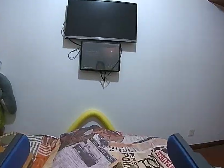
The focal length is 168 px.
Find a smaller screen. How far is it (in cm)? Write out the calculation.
Position in the image: (100, 57)
Edge pixels: (80, 55), (119, 57)
Apparent size = √((119 - 80)² + (57 - 55)²) = 39 px
True size ≈ 38.6 cm
Distance = focal length · true size / apparent size = 168 · 38.6 / 39 = 166.3 cm
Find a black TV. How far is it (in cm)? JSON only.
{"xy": [101, 20], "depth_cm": 159.3}
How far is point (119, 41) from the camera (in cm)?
165.0
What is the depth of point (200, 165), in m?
0.102
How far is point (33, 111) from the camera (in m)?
1.710
